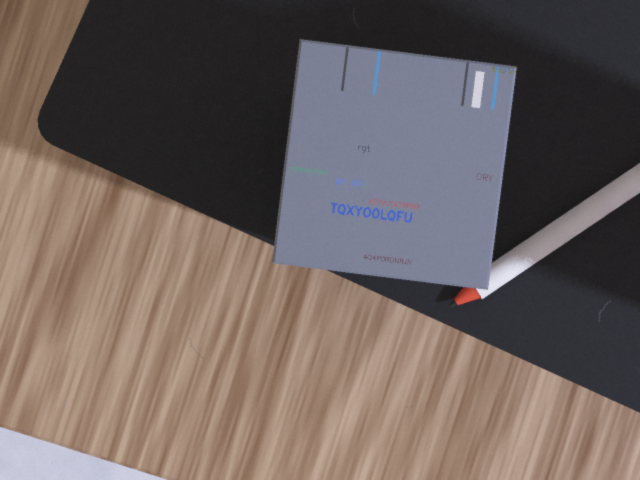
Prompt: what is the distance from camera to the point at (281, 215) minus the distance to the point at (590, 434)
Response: -0.20 meters.

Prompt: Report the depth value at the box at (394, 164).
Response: 0.44 meters.

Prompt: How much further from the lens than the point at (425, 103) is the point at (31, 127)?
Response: 0.20 meters.

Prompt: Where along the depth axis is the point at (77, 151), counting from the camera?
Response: 0.64 meters.

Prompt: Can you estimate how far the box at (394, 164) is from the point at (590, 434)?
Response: 0.26 meters.

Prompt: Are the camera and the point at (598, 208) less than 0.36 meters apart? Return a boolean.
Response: False

